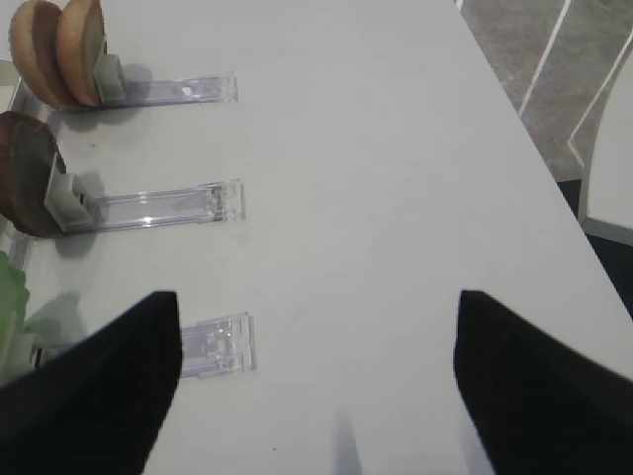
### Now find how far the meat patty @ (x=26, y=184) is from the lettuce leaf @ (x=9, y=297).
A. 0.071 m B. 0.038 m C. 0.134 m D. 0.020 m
A

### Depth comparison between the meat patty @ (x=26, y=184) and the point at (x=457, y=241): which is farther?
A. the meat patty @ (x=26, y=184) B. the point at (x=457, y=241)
B

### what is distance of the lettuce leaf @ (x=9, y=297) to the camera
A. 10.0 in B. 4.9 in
A

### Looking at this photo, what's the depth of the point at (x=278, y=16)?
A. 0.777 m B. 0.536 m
B

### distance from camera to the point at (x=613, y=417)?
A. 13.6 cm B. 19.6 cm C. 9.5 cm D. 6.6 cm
D

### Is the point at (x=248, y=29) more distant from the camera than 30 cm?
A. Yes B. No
A

